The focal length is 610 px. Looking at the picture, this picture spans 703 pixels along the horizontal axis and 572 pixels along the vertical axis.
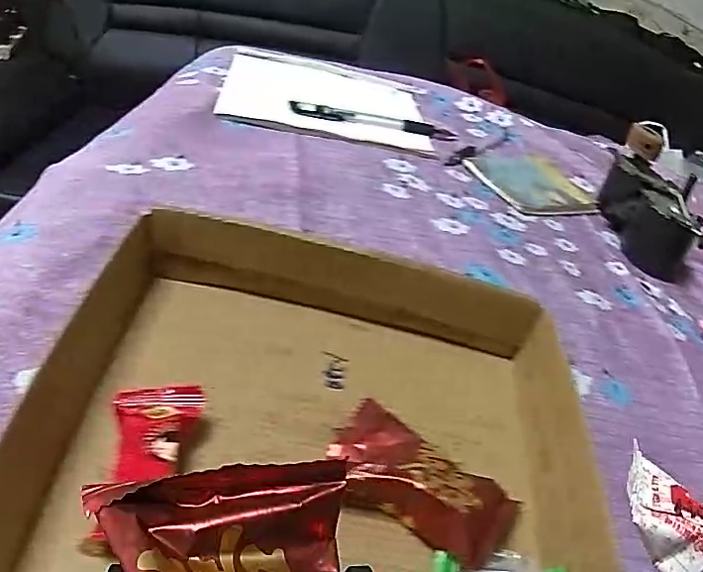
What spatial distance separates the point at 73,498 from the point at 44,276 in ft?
0.419

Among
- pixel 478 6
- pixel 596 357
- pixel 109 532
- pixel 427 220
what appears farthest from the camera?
pixel 478 6

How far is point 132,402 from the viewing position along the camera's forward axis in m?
0.210

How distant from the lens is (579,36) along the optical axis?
140.8 cm

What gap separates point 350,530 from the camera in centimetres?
20.6

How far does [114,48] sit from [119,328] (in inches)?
51.88

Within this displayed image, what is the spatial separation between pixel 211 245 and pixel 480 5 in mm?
1361

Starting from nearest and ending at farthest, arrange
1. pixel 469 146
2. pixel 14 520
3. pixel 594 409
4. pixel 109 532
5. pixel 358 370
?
pixel 109 532 → pixel 14 520 → pixel 358 370 → pixel 594 409 → pixel 469 146

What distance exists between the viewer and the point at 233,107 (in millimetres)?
496

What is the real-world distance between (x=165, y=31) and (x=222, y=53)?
86.9 cm

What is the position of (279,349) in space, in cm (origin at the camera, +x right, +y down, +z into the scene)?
(-3.3, 2.9, 27.4)

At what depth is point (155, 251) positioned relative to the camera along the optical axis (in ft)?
0.949

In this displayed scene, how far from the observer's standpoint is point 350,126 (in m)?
0.523

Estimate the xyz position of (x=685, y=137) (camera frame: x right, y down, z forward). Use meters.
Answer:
(0.924, -0.450, 1.467)

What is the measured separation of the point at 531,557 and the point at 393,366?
0.108 m

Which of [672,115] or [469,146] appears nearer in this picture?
[469,146]

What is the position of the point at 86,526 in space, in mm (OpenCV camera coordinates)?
(-89, 79, 179)

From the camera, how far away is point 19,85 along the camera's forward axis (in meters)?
1.153

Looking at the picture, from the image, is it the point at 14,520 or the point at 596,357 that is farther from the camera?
the point at 596,357

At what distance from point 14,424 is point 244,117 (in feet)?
1.214

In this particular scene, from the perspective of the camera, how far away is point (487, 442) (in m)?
0.261

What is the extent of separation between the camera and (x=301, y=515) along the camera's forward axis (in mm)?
111

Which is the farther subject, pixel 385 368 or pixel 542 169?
pixel 542 169
